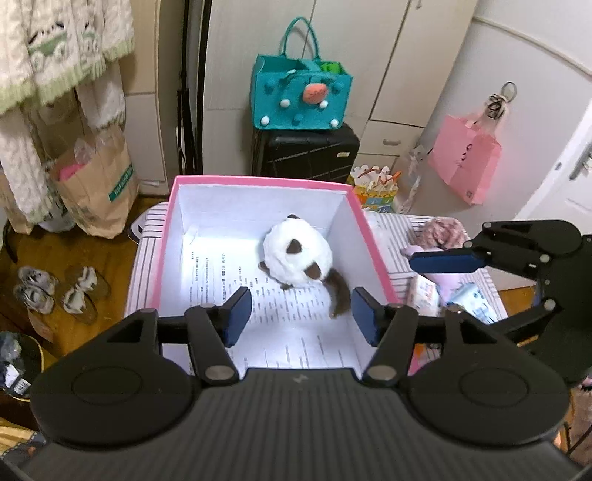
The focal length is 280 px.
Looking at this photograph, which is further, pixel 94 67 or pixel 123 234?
pixel 123 234

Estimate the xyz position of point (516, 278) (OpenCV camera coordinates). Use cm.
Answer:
(120.9, 27.4, 115.8)

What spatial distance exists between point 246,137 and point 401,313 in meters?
1.00

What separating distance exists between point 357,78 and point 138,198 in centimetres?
110.0

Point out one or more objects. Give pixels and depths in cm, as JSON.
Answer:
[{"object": "paper bag", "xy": [100, 185], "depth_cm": 72.1}, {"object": "teal felt bag", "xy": [301, 100], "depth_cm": 74.8}, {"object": "striped table", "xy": [148, 237], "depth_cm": 33.4}, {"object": "black suitcase", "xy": [307, 151], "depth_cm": 85.2}, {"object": "white plush toy", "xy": [296, 255], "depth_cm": 29.2}, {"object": "pink box", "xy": [373, 251], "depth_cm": 26.7}]

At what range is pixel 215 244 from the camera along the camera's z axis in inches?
13.67

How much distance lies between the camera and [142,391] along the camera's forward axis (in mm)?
45

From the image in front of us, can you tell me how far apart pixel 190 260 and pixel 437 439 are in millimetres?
330

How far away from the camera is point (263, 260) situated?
34.9 cm

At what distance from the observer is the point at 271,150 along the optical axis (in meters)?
0.82

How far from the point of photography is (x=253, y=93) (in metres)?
0.70

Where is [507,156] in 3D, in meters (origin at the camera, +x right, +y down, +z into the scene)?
(0.752, -0.260, 0.759)

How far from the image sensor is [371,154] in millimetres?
1242

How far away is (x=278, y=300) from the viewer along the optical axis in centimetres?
31.7

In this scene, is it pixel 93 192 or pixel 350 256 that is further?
pixel 93 192

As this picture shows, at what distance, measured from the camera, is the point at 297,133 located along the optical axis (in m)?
0.83

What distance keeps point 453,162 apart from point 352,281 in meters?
0.91

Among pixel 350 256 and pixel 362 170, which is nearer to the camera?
pixel 350 256
